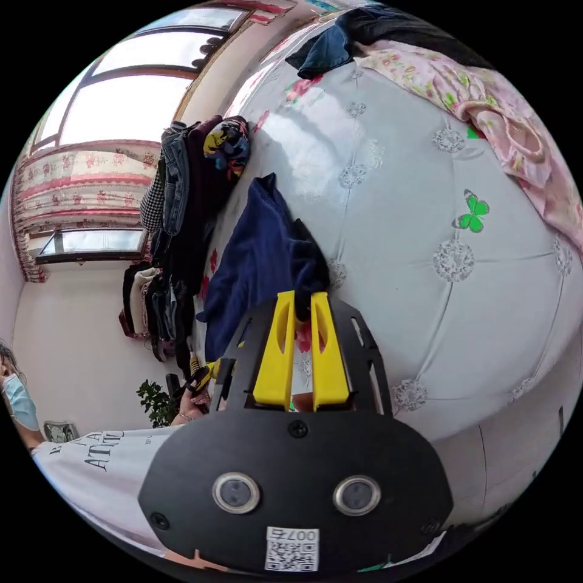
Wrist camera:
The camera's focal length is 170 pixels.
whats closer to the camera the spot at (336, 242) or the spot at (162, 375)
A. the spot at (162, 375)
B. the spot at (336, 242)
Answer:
B. the spot at (336, 242)
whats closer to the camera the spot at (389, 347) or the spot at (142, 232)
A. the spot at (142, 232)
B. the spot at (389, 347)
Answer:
B. the spot at (389, 347)
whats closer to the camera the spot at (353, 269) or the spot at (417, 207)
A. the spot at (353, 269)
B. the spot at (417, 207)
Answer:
B. the spot at (417, 207)
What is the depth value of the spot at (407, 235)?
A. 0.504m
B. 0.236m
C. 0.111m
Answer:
C. 0.111m
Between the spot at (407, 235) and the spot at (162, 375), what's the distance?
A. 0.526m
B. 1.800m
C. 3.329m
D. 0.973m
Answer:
B. 1.800m
